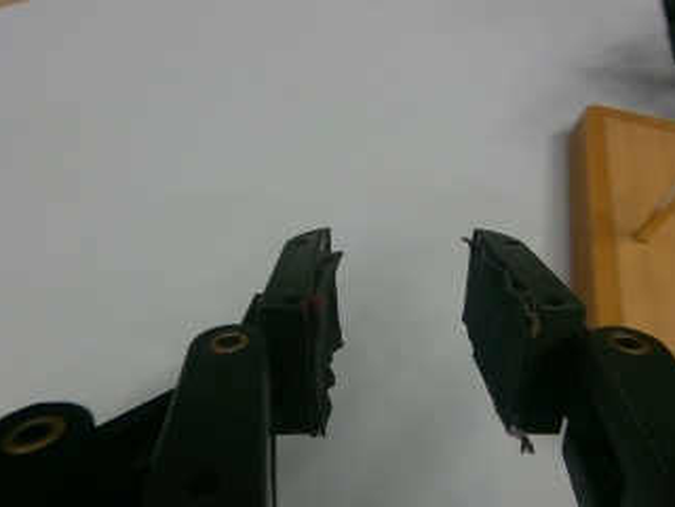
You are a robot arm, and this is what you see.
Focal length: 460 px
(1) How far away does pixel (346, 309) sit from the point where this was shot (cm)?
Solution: 18.1 centimeters
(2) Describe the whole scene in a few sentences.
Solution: Two black gripper fingers with worn, ragged pads reach in from the bottom of the view, held apart with nothing between them. Beneath them is a plain, pale surface. At the right edge is part of a light brown wooden board or tray with a thin wooden peg on it.
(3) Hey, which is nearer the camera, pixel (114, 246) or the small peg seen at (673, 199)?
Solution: The small peg seen at (673, 199)
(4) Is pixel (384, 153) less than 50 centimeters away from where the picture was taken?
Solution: Yes
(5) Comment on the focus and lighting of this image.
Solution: Slightly soft and grainy, with dim, diffuse lighting.
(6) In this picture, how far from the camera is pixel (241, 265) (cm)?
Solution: 19.1 centimeters
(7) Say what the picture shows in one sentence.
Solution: An open black robot gripper is above a pale surface, with part of a wooden object visible on the right.
